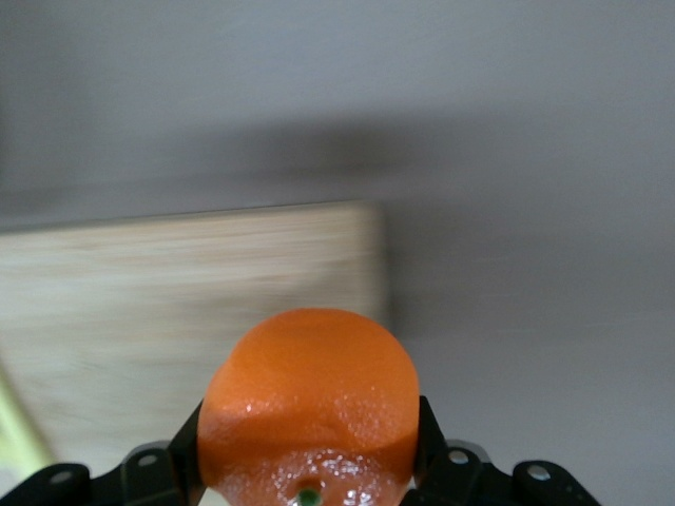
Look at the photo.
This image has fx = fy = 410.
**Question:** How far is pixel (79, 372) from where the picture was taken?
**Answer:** About 25.2 centimetres.

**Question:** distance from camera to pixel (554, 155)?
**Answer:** Roughly 21.5 centimetres from the viewpoint.

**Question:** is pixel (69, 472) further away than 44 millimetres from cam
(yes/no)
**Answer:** yes

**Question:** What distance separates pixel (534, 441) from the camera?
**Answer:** It's about 29.1 centimetres away.

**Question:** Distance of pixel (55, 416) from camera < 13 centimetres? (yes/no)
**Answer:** no

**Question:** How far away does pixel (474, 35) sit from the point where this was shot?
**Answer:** Estimated at 19.3 centimetres.

